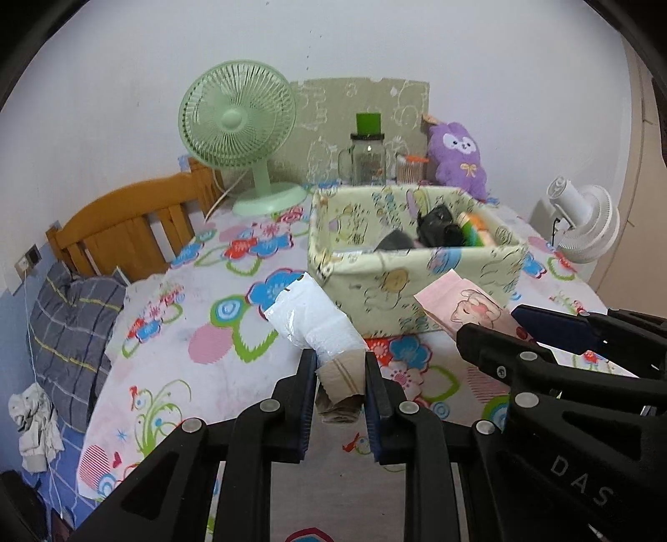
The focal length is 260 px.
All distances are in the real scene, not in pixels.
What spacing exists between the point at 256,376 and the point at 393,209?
247 mm

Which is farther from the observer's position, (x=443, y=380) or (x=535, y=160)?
(x=535, y=160)

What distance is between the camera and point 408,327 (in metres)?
0.23

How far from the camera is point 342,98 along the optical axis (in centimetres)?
49.4

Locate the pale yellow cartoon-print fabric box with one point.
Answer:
(419, 284)

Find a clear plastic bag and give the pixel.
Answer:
(311, 317)

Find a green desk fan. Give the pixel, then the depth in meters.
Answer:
[242, 138], 0.359 meters

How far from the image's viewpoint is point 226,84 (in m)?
0.29

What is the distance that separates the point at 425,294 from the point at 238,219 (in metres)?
0.47

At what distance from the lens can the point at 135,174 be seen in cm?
53.7

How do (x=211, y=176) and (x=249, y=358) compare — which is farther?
(x=211, y=176)

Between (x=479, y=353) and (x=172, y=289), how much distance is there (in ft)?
1.27

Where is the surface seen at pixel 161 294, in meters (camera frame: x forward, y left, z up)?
(0.318, 0.258, -0.006)

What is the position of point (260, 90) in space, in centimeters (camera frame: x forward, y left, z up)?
(30.9, 12.3, 32.6)

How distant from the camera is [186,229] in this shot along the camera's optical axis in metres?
0.66

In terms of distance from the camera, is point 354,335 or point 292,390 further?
point 354,335

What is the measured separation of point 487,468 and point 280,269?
32.8 centimetres

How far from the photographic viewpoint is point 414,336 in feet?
0.79

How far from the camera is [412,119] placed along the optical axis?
529 mm

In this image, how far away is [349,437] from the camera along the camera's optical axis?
6.85 inches

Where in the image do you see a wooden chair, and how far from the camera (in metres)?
(125, 234), 0.632 metres

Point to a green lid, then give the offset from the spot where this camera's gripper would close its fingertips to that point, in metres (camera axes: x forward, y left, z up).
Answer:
[369, 124], offset (0.303, -0.066, 0.370)

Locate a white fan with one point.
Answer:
(584, 225)
